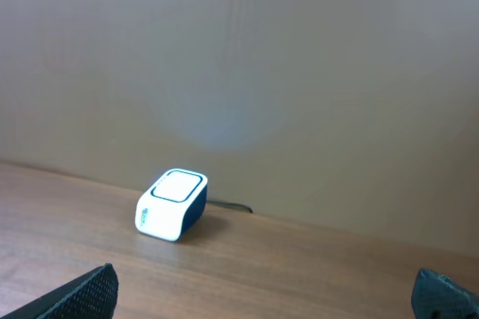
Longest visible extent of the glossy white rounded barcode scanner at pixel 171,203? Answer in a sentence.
The longest side of the glossy white rounded barcode scanner at pixel 171,203 is approximately 14.4cm.

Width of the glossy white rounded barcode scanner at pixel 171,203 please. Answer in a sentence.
The estimated width of the glossy white rounded barcode scanner at pixel 171,203 is 10.0cm.

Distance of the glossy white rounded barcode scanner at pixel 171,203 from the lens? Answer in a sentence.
The glossy white rounded barcode scanner at pixel 171,203 lies at roughly 51.7cm from the camera.

